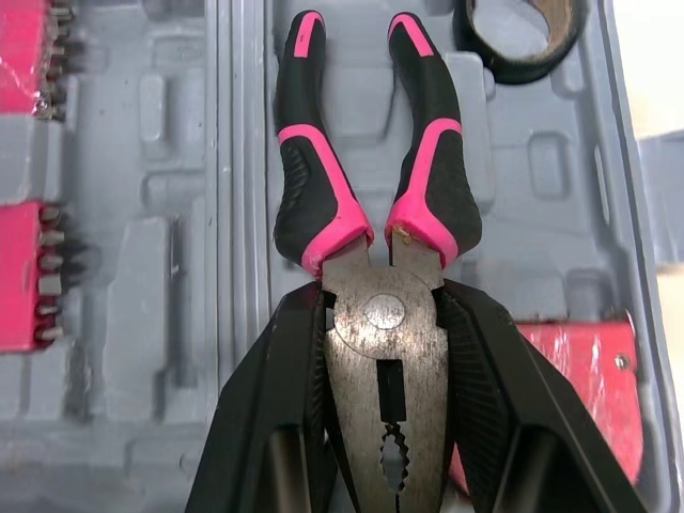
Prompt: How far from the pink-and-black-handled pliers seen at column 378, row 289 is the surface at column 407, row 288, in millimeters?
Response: About 6 millimeters.

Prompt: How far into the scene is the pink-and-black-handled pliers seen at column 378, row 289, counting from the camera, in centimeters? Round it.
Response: About 8 centimeters.

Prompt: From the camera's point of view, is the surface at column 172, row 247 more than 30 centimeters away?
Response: No.

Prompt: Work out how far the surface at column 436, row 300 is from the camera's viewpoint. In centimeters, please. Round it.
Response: About 9 centimeters.

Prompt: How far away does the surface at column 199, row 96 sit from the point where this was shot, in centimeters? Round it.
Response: About 13 centimeters.

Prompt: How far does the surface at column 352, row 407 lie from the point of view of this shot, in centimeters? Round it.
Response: About 7 centimeters.

